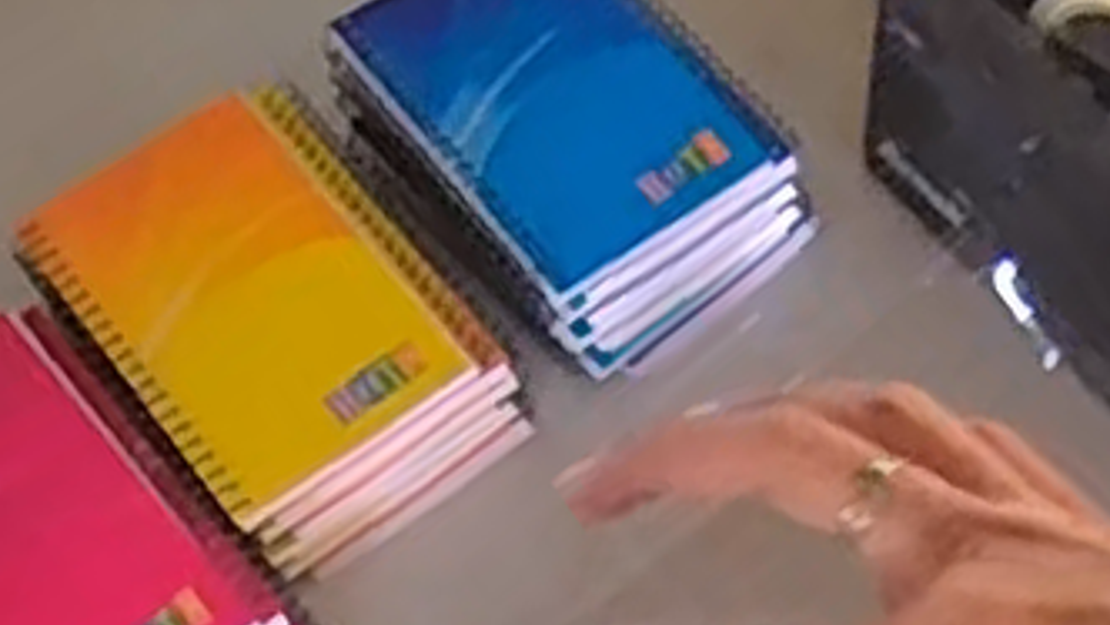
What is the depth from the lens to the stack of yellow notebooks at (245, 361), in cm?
57.6
